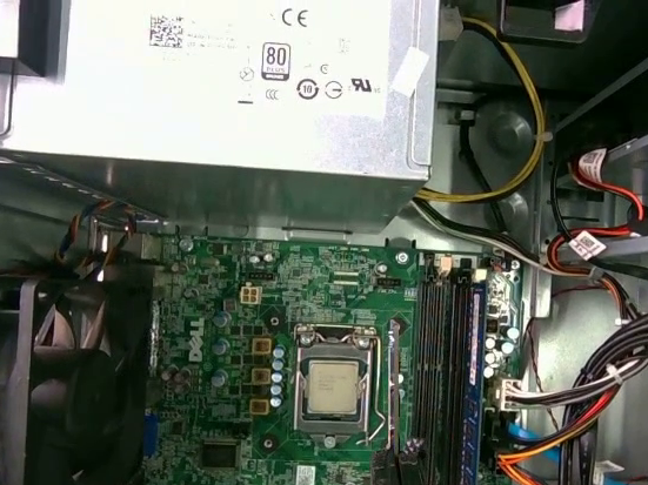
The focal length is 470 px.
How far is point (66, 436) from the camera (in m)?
0.166
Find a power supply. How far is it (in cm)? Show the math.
Position in the image: (229, 106)
Endpoints: (12, 116), (433, 116)
Size in the image = 433 − 12 = 421 px
True size ≈ 12.9 cm
Distance = focal length × true size / size in the image = 470 × 12.9 / 421 = 14.4 cm
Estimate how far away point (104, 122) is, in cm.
14.1
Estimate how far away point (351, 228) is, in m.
0.278
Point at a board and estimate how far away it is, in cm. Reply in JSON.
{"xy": [347, 270], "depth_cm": 28.9}
